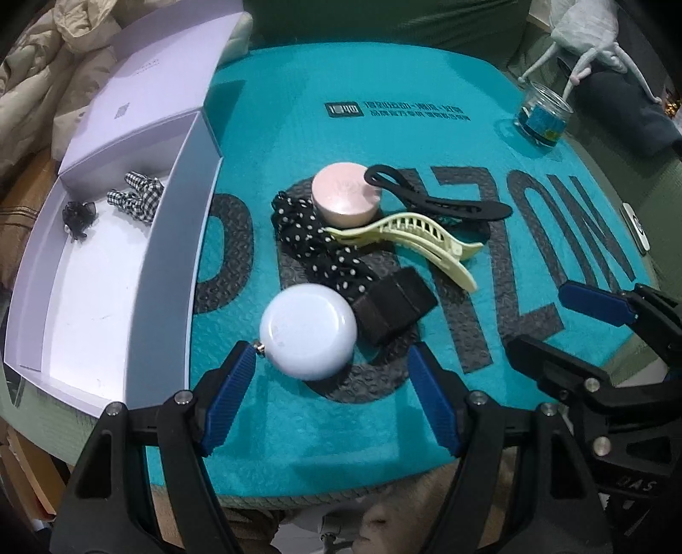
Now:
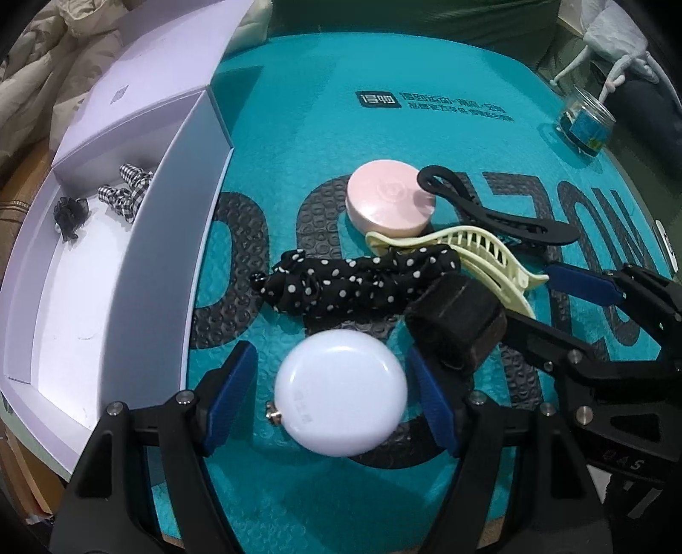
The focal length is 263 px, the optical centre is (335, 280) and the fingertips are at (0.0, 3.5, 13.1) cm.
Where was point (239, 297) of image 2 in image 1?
[231, 272]
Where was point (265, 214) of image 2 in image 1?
[250, 210]
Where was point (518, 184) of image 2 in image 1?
[465, 174]
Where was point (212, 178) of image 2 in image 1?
[207, 185]
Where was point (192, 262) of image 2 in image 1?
[193, 254]
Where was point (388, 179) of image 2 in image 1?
[343, 178]
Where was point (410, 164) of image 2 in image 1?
[364, 164]
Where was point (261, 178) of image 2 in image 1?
[245, 181]
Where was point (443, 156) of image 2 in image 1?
[398, 155]
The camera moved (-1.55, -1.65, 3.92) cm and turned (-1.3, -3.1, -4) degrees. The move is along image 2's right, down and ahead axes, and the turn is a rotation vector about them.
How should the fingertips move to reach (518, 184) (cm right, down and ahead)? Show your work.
In image 1: (465, 174)
Lens distortion: too large to triangulate
Estimated depth ~ 16.6 cm
Right of the camera ~ 15.0 cm
Down from the camera ~ -7.9 cm
From the fingertips = (right, down, depth) - fingertips = (15.0, -7.9, 16.6) - (0.0, 3.5, 13.1) = (15.0, -11.4, 3.5) cm
Between the fingers? no
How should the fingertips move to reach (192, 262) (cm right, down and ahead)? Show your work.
In image 1: (193, 254)
Lens distortion: too large to triangulate
Estimated depth ~ 13.7 cm
Right of the camera ~ -8.4 cm
Down from the camera ~ -1.1 cm
From the fingertips = (right, down, depth) - fingertips = (-8.4, -1.1, 13.7) - (0.0, 3.5, 13.1) = (-8.4, -4.6, 0.6) cm
Between the fingers? no
